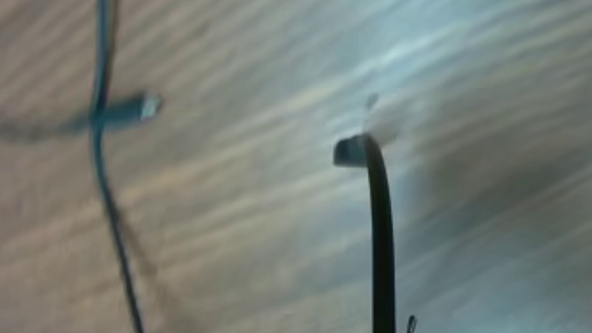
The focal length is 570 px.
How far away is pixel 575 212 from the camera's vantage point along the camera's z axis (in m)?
0.23

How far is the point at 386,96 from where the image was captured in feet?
0.82

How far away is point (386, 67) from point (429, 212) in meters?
0.07

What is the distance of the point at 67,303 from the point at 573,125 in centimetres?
26.1

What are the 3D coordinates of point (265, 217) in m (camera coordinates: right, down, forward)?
(-0.013, 0.024, 0.274)

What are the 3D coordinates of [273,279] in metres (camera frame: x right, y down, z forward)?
(-0.009, 0.054, 0.278)

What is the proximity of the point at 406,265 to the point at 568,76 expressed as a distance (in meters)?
0.11

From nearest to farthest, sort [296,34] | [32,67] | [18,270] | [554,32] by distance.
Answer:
[554,32] < [296,34] < [32,67] < [18,270]

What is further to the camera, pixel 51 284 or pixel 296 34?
pixel 51 284

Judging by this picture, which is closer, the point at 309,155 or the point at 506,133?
the point at 506,133

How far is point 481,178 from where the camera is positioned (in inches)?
9.57

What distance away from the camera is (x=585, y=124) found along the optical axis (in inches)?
8.95

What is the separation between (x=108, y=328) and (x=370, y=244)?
14.4 centimetres

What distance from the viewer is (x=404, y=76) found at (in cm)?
24.6

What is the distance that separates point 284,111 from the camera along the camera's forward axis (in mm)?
264

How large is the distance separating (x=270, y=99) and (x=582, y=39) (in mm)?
138

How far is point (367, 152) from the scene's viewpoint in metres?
0.25

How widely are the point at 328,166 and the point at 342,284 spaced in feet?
0.18

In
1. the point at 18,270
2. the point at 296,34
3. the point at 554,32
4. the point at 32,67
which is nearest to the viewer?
the point at 554,32

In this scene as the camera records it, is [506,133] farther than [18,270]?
No

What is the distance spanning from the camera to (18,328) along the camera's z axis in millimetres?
321

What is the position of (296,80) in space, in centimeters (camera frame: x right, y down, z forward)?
(0.2, -3.9, 26.0)

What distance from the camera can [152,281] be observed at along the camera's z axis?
0.30 metres
